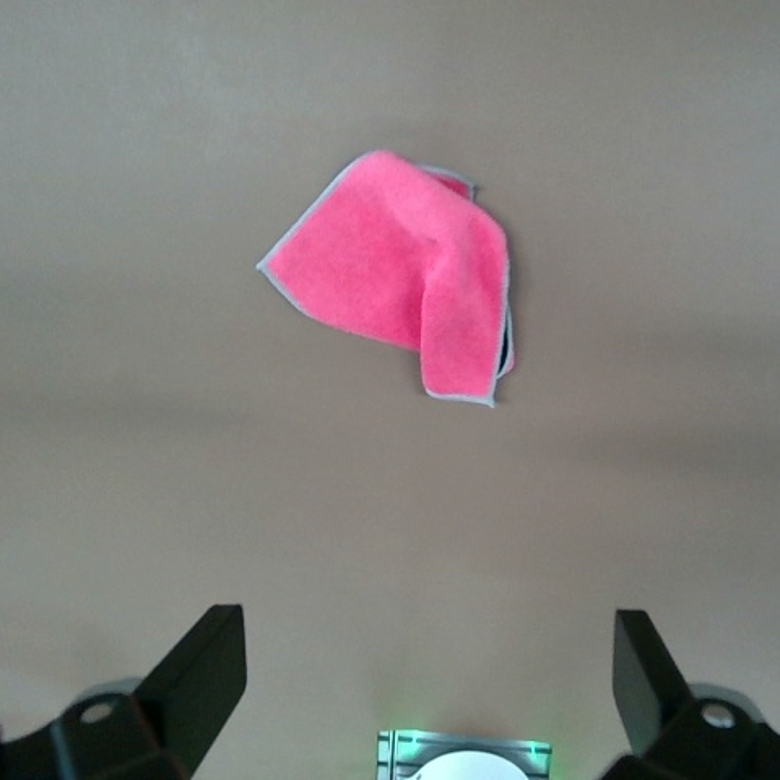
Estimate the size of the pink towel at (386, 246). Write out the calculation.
Real size ~ 19.3 cm
Opposite edges: (315, 200), (510, 327)
Size in the image = sqrt((510 - 315)**2 + (327 - 200)**2) = 233 px
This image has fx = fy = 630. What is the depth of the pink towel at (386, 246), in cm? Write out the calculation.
Distance = focal length * real size / size in the image = 630 * 19.3 / 233 = 52.2 cm
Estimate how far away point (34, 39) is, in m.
0.48
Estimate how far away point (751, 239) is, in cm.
52.1
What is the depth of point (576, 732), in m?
0.69
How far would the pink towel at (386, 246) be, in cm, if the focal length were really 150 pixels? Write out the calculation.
Distance = focal length * real size / size in the image = 150 * 19.3 / 233 = 12.4 cm
